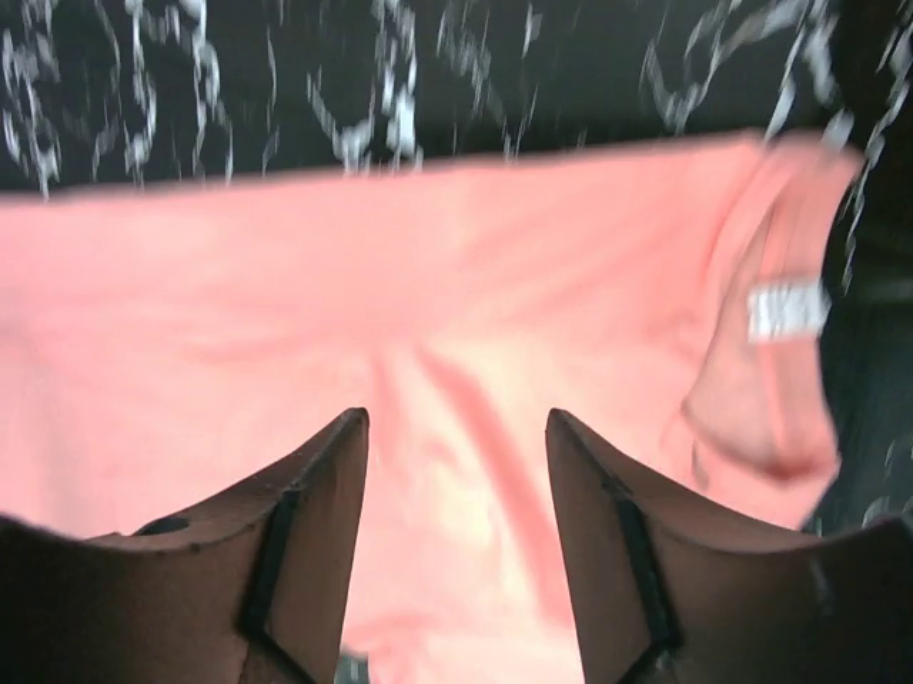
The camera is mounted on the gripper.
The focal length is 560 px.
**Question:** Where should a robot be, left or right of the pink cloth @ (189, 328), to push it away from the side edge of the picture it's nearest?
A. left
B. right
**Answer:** A

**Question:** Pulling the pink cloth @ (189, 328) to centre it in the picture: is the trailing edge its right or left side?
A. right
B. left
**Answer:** B

